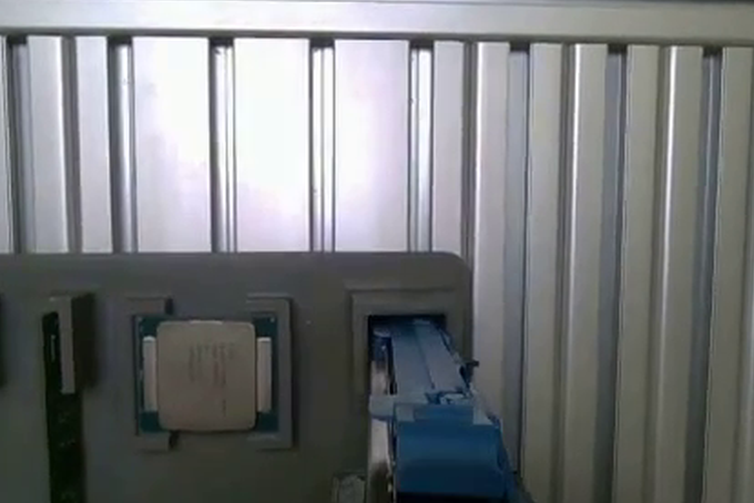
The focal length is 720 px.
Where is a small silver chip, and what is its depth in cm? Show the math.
Position in the image: (208, 383)
Opposite edges: (206, 321), (206, 431)
Span in pixels = 431 - 321 = 110 px
Real span ≈ 4.2 cm
Distance from the camera = focal length · real span / span in pixels = 720 · 4.2 / 110 = 27.5 cm
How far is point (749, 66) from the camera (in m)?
0.29
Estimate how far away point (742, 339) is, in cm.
30.4
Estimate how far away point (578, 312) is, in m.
0.30
